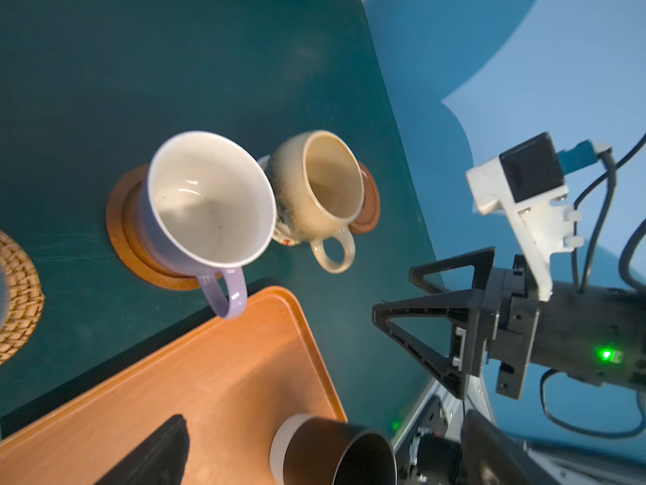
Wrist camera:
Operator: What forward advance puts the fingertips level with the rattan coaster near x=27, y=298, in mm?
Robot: 92 mm
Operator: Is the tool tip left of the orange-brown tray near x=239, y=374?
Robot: No
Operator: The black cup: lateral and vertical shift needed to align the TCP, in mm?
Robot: Right: 1 mm, then down: 151 mm
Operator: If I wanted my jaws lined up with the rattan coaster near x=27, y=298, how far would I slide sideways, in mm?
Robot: Left: 195 mm
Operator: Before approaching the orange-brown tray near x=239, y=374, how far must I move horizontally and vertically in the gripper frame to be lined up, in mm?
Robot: Left: 81 mm, then down: 121 mm
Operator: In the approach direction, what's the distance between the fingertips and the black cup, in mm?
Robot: 81 mm
